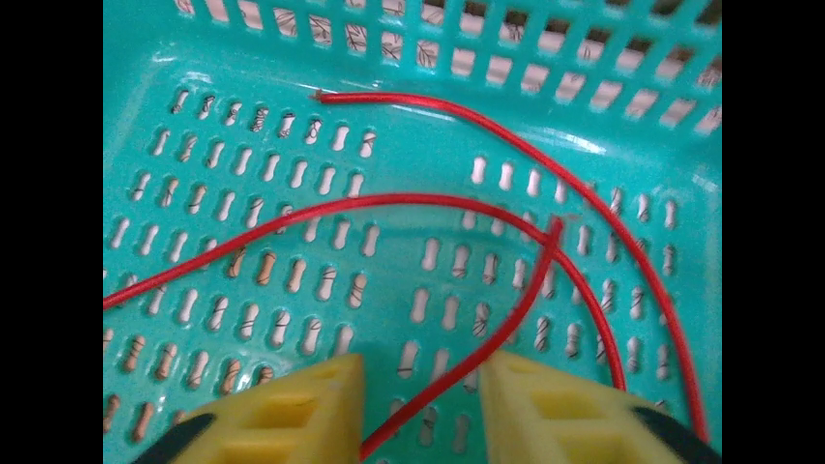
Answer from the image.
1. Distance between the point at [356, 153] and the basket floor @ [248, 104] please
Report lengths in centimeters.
3.8 cm
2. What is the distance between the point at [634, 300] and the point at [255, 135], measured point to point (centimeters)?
12.4 cm
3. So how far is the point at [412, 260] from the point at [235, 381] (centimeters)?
5.8 cm
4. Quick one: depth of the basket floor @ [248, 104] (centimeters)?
11.8 cm
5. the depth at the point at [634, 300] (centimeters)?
10.9 cm
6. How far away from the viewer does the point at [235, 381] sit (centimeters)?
9.9 cm
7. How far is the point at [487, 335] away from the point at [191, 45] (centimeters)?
12.7 cm
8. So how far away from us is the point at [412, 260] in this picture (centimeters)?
10.9 cm
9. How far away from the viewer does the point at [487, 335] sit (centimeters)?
10.5 cm
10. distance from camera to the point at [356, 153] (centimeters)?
11.6 cm
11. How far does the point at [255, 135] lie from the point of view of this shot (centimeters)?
11.6 cm
